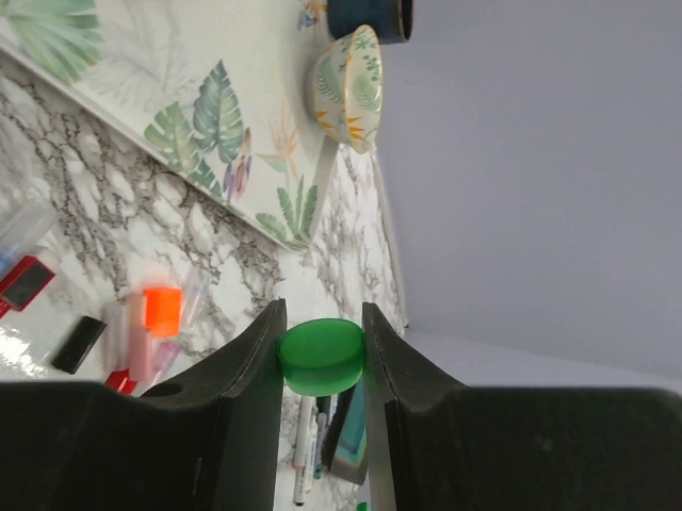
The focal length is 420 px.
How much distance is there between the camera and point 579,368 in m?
0.94

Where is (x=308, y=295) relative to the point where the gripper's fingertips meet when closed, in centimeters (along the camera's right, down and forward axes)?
(-3.5, 2.2, 34.3)

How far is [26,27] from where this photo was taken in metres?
0.18

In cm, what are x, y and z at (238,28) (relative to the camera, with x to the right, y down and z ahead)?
(-7.8, -17.2, 30.6)

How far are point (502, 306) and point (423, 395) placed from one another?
2.904 ft

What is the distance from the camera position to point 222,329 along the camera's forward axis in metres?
0.35

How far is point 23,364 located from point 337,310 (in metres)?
0.41

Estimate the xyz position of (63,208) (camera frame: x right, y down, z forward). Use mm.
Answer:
(-144, -27, 212)

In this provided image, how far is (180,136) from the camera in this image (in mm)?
270

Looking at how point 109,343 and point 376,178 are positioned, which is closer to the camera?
point 109,343

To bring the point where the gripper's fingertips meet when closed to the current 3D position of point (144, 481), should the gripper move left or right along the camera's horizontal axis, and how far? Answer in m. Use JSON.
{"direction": "left", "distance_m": 0.016}

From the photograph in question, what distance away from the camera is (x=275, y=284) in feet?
1.37

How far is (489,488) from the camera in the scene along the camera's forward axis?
29mm

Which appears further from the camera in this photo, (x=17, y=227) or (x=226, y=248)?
(x=226, y=248)

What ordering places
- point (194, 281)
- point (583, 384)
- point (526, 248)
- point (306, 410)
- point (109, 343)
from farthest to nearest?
point (583, 384) → point (526, 248) → point (306, 410) → point (194, 281) → point (109, 343)

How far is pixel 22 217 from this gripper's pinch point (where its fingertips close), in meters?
0.15

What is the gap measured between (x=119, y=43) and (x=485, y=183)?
0.56 m

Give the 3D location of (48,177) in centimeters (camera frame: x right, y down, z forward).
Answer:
(-14.5, -4.1, 20.3)

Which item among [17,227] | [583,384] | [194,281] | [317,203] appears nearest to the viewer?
[17,227]

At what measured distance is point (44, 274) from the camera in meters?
0.20

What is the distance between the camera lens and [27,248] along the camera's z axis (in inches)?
7.60

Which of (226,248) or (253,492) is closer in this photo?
(253,492)

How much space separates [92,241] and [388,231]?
596 mm

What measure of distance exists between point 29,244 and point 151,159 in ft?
0.30

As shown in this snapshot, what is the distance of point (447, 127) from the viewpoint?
23.84 inches

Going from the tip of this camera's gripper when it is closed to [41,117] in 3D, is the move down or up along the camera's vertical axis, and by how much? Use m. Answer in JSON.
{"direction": "up", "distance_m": 0.087}

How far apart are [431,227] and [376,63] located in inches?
15.17
